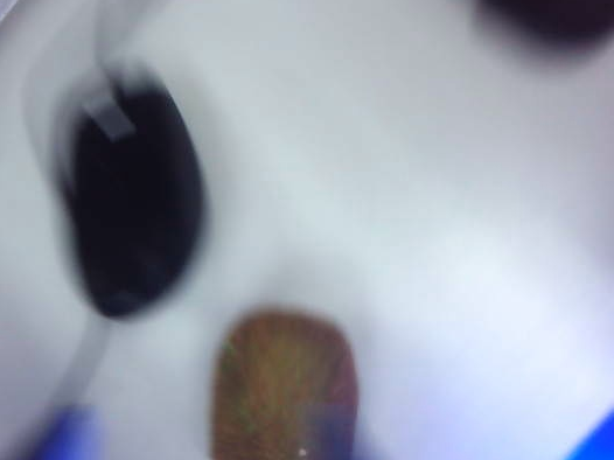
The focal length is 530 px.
Operator: How much lateral travel brings the tool tip in line with the bulky all-black mouse at pixel 132,188? No need to be exact. Tell me briefly.
Robot: About 4 centimetres left, I think.
Operator: How far forward until the jaws are level with the bulky all-black mouse at pixel 132,188? No need to be exact. Answer in a sentence.
Robot: That'd be 13 centimetres.
